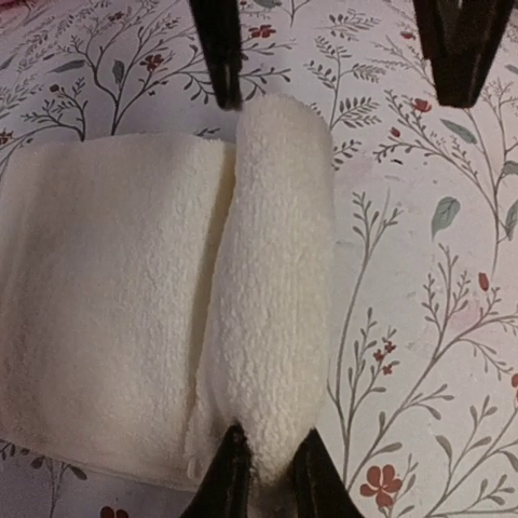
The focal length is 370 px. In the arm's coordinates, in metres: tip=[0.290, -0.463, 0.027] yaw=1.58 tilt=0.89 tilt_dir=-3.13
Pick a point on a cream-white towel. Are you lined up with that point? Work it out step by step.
Cream-white towel: at (81, 356)
Going straight down, the gripper lands at: (273, 436)
Error right in the picture ≈ -0.069 m
Error up in the picture ≈ 0.025 m
Picture right, in the arm's axes = (cos(yaw), sin(yaw)) = (cos(1.58), sin(1.58)) = (-0.009, 1.000)
Picture up, in the arm's axes = (-sin(yaw), cos(yaw)) = (-1.000, -0.009)
Move = error right × picture right + error up × picture up = -0.069 × (-0.009, 1.000) + 0.025 × (-1.000, -0.009) = (-0.024, -0.069) m
Goal = tip + move = (0.290, -0.463) + (-0.024, -0.069) = (0.266, -0.532) m
Length of the move = √((-0.024)² + (-0.069)²) = 0.073 m
Lined up (within 0.02 m)? 0.073 ≥ 0.02, so no
